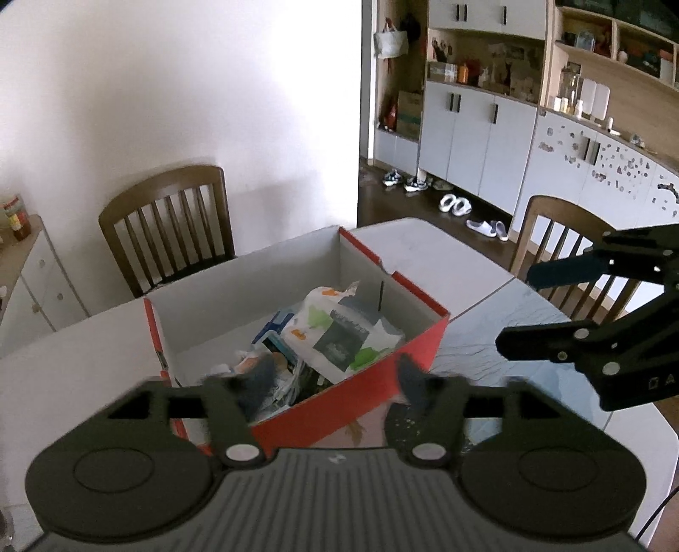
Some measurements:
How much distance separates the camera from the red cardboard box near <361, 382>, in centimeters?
Approx. 26.5 cm.
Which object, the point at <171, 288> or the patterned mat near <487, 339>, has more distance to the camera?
The patterned mat near <487, 339>.
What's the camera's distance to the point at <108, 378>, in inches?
Approx. 13.8 in.
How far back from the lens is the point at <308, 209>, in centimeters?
Approx. 132.6 cm.
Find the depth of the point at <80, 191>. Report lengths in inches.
Approx. 30.2 in.
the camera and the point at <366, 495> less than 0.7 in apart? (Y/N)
N.
